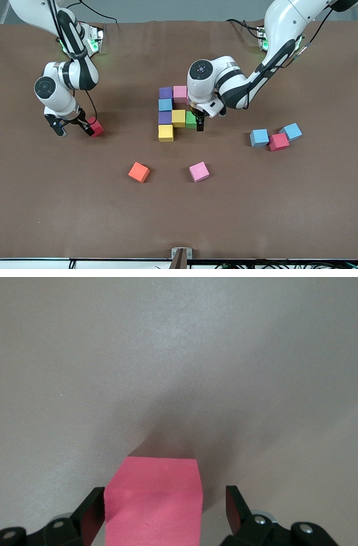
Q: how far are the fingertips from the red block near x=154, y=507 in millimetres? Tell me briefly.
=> 36 millimeters away.
